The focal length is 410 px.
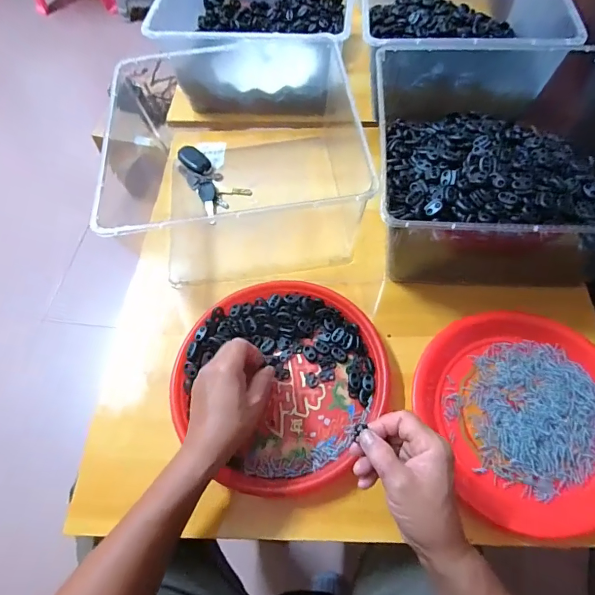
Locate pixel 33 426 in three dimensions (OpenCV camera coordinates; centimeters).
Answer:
(-113.9, 56.2, 181.7)

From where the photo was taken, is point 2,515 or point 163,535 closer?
point 163,535

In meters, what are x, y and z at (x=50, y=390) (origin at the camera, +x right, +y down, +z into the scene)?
(-1.088, 0.413, 1.856)

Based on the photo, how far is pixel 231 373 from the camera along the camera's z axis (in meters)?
0.374

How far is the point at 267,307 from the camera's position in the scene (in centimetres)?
49.8

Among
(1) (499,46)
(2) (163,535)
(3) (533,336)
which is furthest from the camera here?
(1) (499,46)

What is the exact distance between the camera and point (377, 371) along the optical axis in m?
0.449

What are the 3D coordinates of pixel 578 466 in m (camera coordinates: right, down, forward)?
(0.291, 0.175, 0.400)

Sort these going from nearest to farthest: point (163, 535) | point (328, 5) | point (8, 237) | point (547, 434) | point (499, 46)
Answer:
1. point (163, 535)
2. point (547, 434)
3. point (499, 46)
4. point (328, 5)
5. point (8, 237)

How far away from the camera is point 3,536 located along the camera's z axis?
1585 millimetres

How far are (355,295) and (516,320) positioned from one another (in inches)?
7.55

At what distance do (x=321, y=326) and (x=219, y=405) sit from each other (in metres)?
0.172

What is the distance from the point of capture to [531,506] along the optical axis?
38.3 centimetres

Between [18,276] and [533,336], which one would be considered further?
[18,276]

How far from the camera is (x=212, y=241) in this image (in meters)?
0.574

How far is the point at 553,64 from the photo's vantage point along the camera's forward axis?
575 millimetres

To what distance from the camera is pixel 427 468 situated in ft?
1.023

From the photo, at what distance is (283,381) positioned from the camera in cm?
46.9

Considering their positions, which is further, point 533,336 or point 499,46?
point 499,46

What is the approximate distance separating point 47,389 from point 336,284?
1.810 m

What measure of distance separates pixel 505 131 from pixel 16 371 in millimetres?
2046

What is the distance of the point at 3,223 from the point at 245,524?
1895 millimetres

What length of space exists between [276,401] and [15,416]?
5.903 feet
